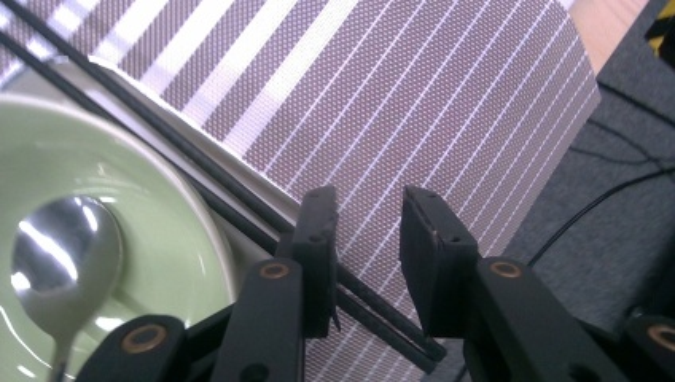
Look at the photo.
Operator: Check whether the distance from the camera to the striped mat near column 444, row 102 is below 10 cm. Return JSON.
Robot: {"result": false}
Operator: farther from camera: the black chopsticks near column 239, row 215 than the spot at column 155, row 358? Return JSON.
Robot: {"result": true}
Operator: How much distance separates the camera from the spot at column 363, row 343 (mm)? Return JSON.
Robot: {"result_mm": 167}
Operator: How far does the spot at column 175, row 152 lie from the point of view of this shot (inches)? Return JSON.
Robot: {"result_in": 5.8}
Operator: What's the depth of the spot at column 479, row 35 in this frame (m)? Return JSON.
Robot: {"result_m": 0.169}
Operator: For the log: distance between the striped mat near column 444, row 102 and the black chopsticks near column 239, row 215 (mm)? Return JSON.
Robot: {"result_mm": 109}
